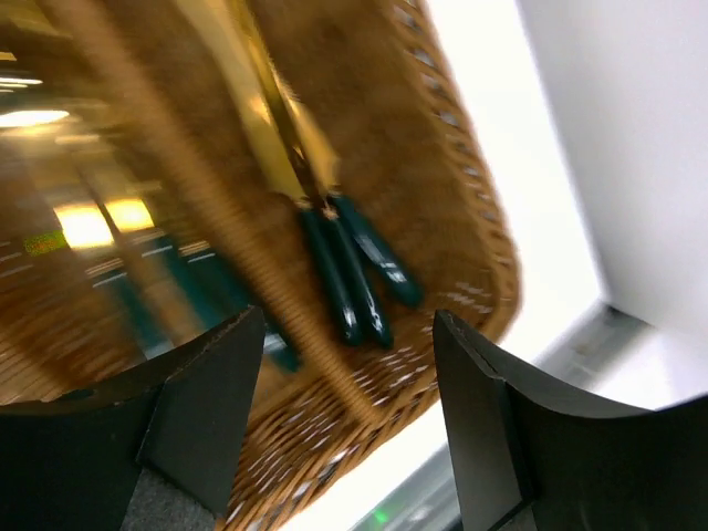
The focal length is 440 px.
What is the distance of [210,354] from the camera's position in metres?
0.100

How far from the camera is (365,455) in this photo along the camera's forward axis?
207 mm

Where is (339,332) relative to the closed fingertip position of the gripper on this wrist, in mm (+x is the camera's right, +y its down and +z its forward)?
(-8, 20, 92)

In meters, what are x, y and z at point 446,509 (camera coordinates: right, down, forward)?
(0.066, 0.199, 0.346)

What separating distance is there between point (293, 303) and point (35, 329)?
0.320ft

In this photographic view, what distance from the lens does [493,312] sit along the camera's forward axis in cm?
22.1

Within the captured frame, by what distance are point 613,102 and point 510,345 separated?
179 millimetres

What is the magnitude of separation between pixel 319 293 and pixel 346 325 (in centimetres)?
2.3

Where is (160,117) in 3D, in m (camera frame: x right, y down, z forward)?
(-0.065, -0.047, 0.139)

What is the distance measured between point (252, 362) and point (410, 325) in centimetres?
13.0

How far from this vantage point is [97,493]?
62 millimetres

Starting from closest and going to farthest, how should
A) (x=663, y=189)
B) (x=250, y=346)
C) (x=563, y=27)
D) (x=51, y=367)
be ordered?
1. (x=250, y=346)
2. (x=51, y=367)
3. (x=563, y=27)
4. (x=663, y=189)

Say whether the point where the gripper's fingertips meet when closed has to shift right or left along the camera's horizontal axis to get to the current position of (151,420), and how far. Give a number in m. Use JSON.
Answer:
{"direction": "left", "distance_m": 0.030}

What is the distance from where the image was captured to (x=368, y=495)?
0.306 m

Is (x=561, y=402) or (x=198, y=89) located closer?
(x=561, y=402)

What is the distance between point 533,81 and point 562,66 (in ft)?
0.078

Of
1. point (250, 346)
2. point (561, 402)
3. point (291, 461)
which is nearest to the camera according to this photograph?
point (561, 402)

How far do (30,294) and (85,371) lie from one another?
1.49 inches

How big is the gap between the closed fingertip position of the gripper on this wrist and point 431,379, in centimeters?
8.7

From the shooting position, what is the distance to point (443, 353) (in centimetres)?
12.9

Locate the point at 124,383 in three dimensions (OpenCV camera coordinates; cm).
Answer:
(-4.6, 2.3, 8.2)

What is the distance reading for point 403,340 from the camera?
0.243m

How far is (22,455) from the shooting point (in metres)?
0.050

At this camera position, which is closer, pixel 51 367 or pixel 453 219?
pixel 51 367

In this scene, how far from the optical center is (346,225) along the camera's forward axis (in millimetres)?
229

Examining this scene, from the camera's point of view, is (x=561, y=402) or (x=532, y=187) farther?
(x=532, y=187)

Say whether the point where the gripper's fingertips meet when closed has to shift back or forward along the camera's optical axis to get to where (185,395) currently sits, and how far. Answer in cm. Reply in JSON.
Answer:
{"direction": "back", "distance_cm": 6.4}
